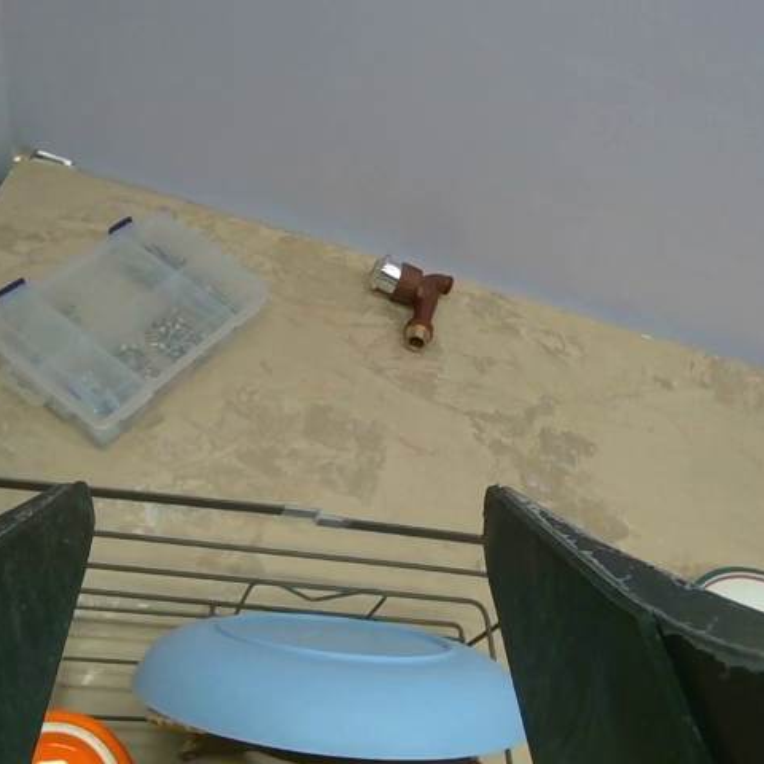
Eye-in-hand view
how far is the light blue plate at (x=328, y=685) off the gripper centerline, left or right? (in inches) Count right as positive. 0.4
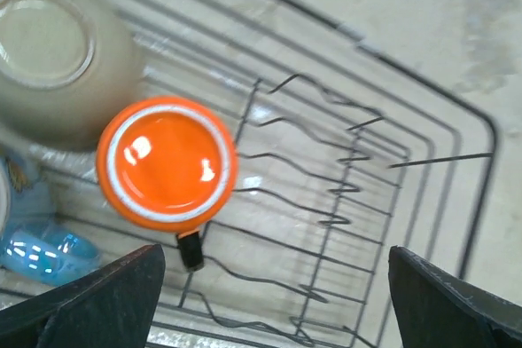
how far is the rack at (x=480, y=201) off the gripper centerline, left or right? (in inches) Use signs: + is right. 9.1
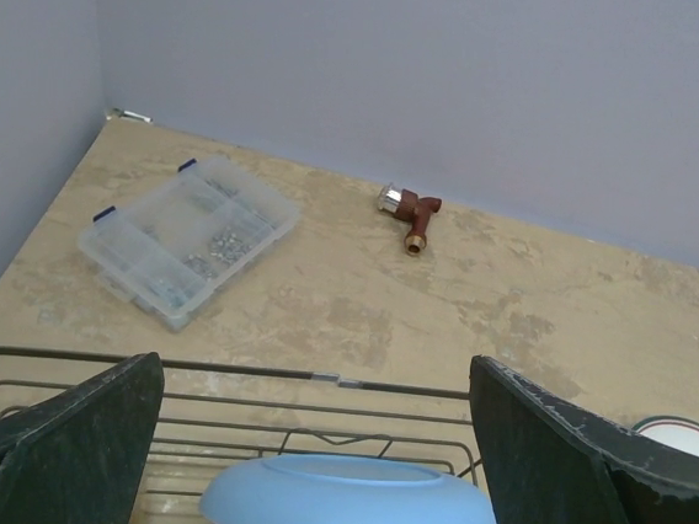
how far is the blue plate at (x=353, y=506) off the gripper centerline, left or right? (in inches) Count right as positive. 0.6
